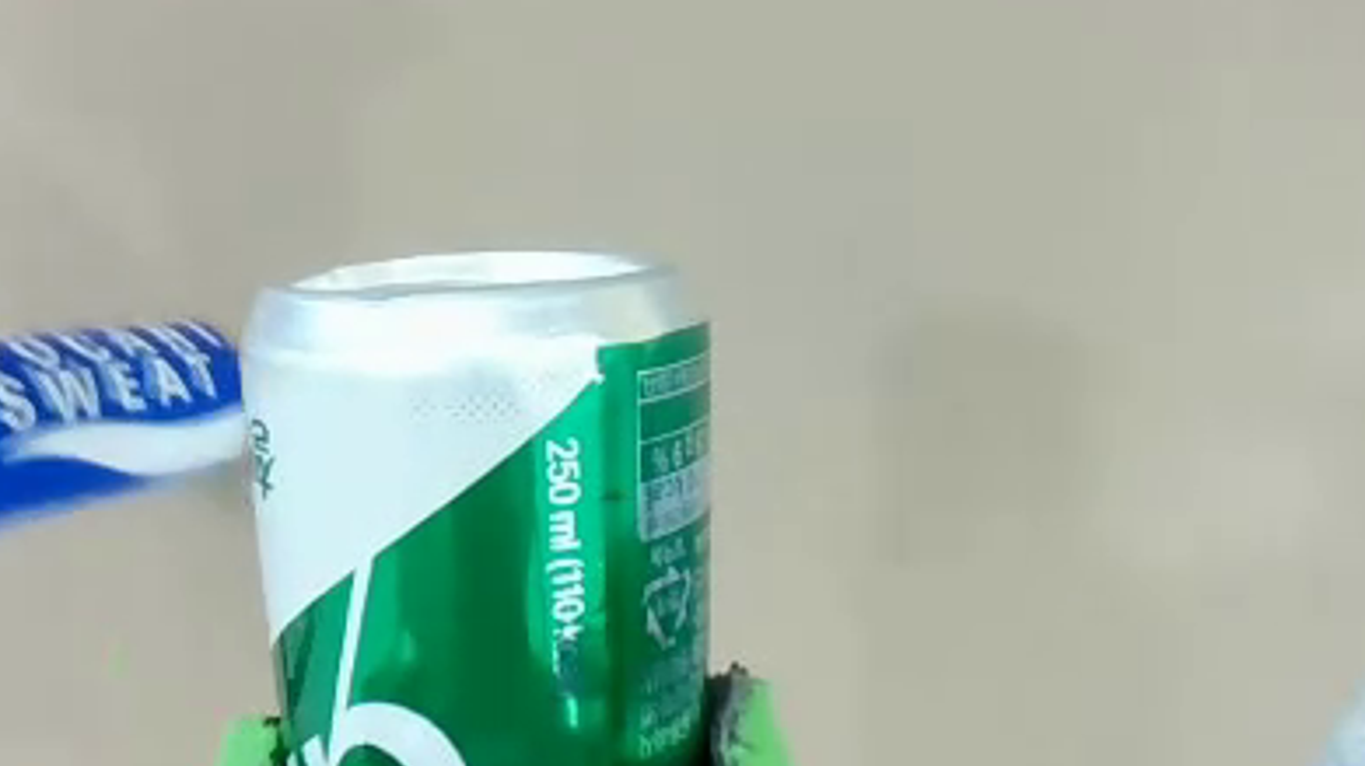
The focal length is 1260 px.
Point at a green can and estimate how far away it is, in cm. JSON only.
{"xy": [477, 424], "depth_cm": 12.0}
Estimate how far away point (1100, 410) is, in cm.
32.4
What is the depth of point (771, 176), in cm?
34.8
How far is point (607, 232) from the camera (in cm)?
36.6
